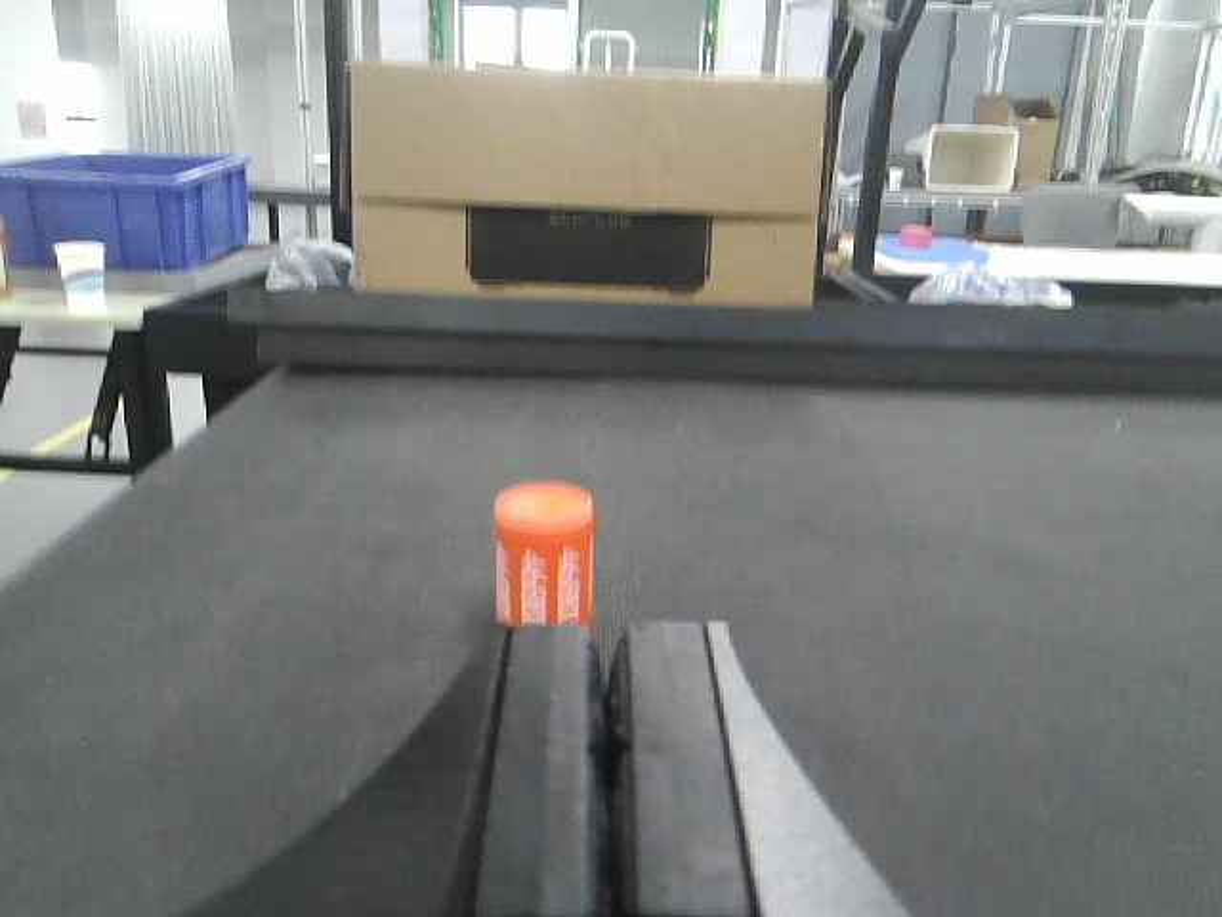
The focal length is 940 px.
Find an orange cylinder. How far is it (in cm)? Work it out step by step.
Location: (545, 551)
Edge pixels: (495, 554), (592, 554)
Apparent span = 592 − 495 = 97 px
Real span ≈ 4.5 cm
Distance from the camera = focal length × real span ÷ apparent span = 940 × 4.5 ÷ 97 = 43.6 cm
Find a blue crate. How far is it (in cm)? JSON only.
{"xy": [125, 209], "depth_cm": 134.2}
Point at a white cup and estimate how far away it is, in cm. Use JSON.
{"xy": [77, 268], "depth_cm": 127.7}
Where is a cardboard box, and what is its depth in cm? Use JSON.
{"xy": [589, 186], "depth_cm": 89.1}
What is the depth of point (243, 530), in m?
0.584
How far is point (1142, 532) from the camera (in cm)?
60.5
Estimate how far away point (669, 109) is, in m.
0.883
